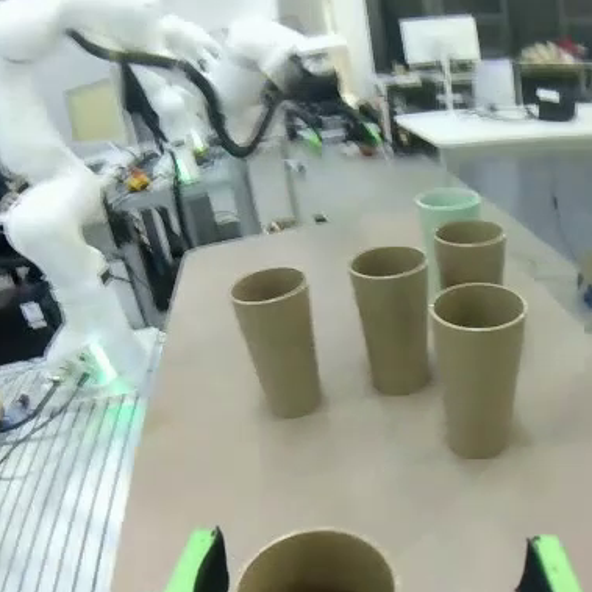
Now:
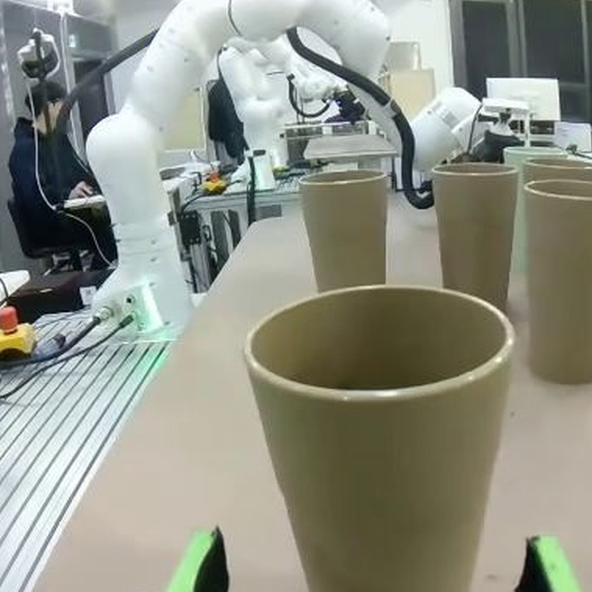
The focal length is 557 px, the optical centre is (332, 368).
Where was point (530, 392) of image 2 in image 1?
[445, 469]
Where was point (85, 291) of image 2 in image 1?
[26, 308]
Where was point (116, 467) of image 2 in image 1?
[125, 585]
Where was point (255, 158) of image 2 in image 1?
[175, 150]
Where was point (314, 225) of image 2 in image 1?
[248, 333]
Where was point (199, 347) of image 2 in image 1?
[163, 440]
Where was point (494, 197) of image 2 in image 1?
[408, 292]
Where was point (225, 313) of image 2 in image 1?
[179, 392]
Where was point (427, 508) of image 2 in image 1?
out of view
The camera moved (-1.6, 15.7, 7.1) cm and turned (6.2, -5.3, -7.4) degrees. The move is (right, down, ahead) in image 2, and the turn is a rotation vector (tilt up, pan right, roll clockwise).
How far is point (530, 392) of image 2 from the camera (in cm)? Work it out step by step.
In image 1: (445, 469)
Lens distortion: too large to triangulate
Estimated depth ≈ 44.4 cm
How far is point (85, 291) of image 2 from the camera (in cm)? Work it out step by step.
In image 1: (26, 308)
Lens distortion: too large to triangulate
Estimated depth ≈ 225.8 cm
